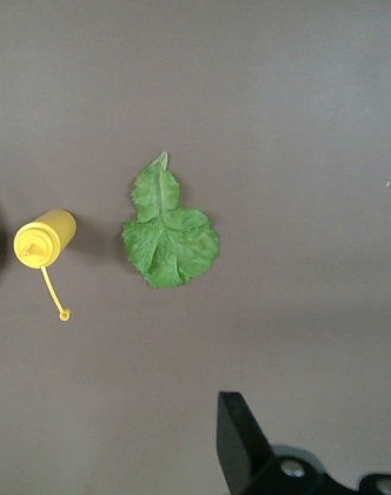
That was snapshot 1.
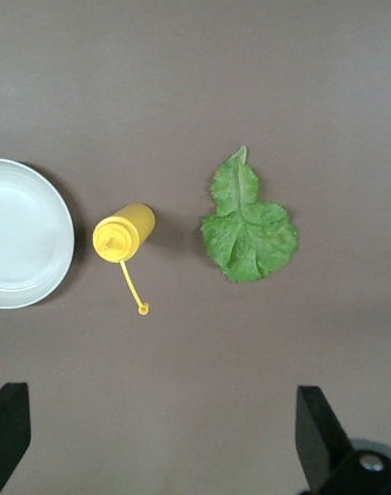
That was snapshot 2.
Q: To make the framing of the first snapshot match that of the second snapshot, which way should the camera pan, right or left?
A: left
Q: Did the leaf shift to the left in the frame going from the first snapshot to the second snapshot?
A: no
